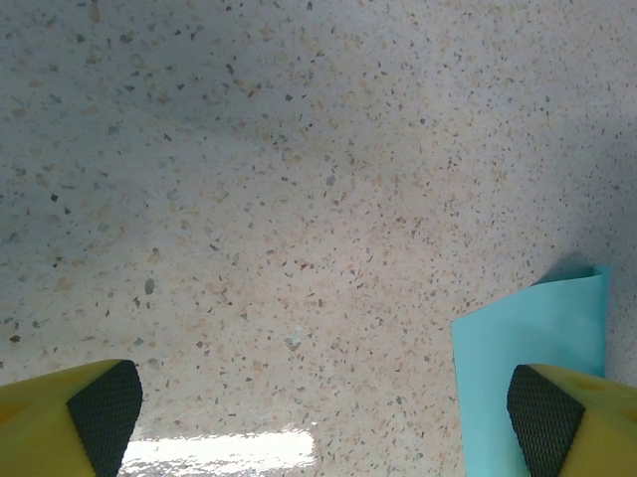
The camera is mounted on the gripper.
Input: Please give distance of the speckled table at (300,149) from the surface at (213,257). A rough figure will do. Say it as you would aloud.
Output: two inches
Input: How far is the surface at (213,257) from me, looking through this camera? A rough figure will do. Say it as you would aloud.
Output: six inches
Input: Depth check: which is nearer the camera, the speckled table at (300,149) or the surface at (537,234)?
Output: the speckled table at (300,149)
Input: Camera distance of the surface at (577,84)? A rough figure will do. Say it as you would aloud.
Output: ten inches
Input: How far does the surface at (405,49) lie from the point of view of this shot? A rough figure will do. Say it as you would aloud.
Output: seven inches
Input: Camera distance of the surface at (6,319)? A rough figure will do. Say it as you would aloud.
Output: five inches
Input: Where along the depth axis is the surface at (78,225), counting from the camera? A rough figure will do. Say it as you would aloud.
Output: five inches
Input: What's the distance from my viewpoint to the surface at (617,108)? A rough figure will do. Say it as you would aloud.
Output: eleven inches
